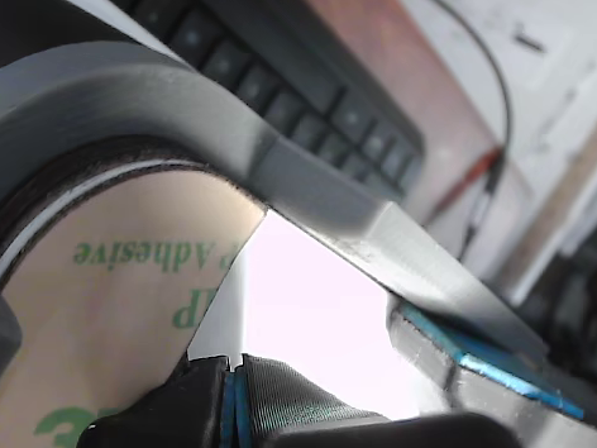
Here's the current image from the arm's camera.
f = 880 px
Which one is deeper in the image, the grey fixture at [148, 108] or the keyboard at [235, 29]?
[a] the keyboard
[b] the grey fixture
[a] the keyboard

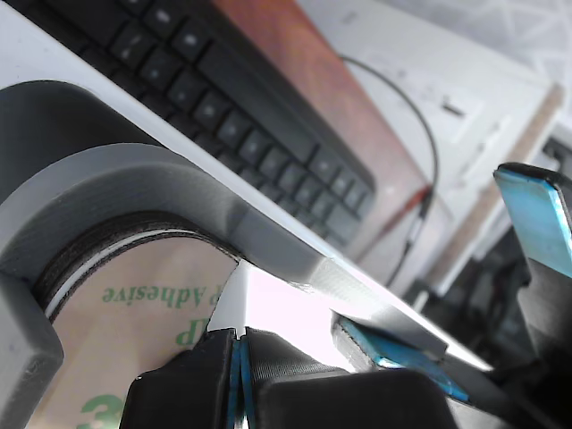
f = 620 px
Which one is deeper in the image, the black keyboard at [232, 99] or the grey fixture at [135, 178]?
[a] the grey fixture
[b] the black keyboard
[b] the black keyboard

